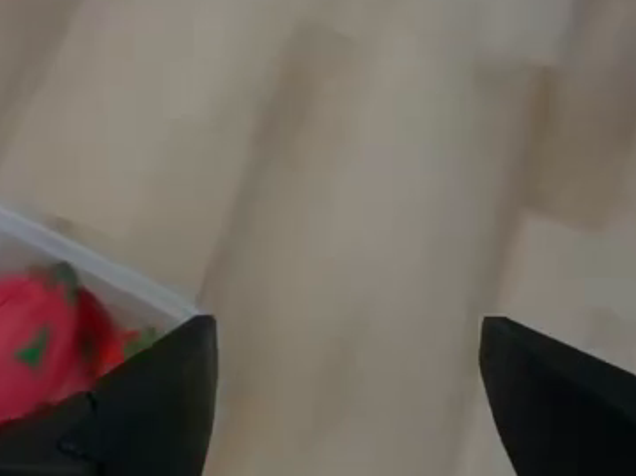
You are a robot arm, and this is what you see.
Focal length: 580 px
### For this image, determine the depth of pixel 523,91.
30.6 cm.

### For this image, determine the depth of pixel 426,163.
29.3 cm.

### For this image, determine the depth of pixel 186,468.
8.5 cm.

### For this image, determine the depth of pixel 358,358.
27.3 cm.

